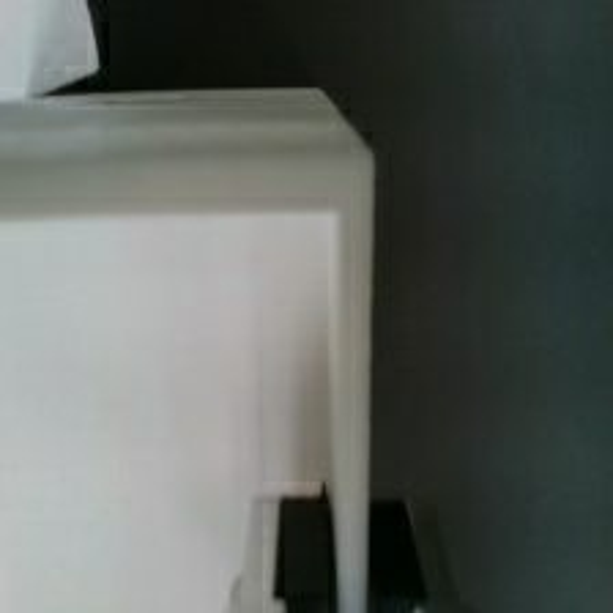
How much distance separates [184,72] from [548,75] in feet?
0.486

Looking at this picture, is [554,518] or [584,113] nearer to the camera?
[584,113]

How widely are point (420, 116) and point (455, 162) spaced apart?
19 mm

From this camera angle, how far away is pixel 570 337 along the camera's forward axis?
0.647 ft

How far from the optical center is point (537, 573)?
21.6cm

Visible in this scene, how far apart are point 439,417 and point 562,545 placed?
77 millimetres

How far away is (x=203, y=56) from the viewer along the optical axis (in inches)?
6.76

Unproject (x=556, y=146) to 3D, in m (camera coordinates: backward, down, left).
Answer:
(-0.184, -0.037, -0.104)

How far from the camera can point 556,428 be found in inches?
8.04

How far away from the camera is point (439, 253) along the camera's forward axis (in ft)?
0.615

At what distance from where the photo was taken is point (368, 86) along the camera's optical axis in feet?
0.577

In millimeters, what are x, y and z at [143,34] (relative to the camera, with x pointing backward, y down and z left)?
(-169, -59, 65)

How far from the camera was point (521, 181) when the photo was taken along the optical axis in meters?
0.185

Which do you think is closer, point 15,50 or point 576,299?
point 15,50

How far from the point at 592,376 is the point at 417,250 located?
0.299ft

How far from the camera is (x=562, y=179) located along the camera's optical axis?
186mm

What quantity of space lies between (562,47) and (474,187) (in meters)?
0.046

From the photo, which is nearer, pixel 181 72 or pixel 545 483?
pixel 181 72

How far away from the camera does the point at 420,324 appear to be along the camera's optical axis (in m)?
0.192

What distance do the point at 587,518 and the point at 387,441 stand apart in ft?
0.340

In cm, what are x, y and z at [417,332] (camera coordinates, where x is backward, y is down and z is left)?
(-19.2, 0.8, -4.7)
